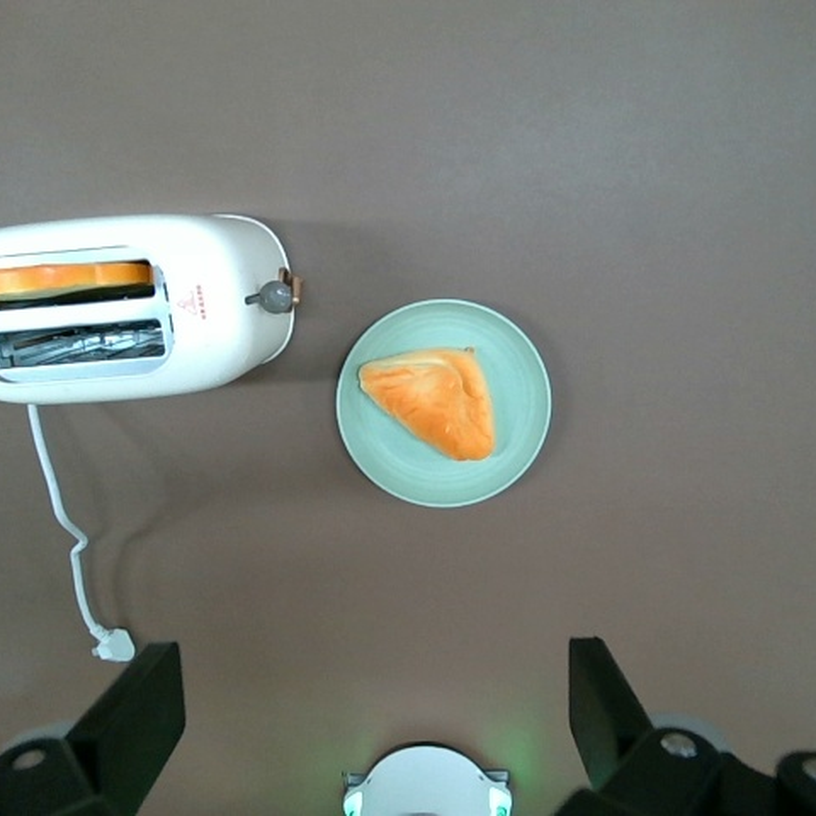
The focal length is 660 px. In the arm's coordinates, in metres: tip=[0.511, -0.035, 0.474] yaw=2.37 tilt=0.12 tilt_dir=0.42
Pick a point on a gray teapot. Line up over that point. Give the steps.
Gray teapot: pixel (277, 293)
Going straight down, the gripper lands at: (436, 344)
Offset right in the image ≈ -0.111 m
Offset up in the image ≈ 0.058 m
Image right, in the arm's axes = (cos(yaw), sin(yaw)) = (cos(2.37), sin(2.37)) = (-0.717, 0.697)
Image up, in the arm's axes = (-sin(yaw), cos(yaw)) = (-0.697, -0.717)
Move = offset right × image right + offset up × image up = -0.111 × (-0.717, 0.697) + 0.058 × (-0.697, -0.717) = (0.039, -0.119) m
Goal = tip + move = (0.511, -0.035) + (0.039, -0.119) = (0.550, -0.154) m
Distance to move = √(0.039² + (-0.119)²) = 0.125 m
Lined up already (within 0.02 m)? 0.125 ≥ 0.02, so no
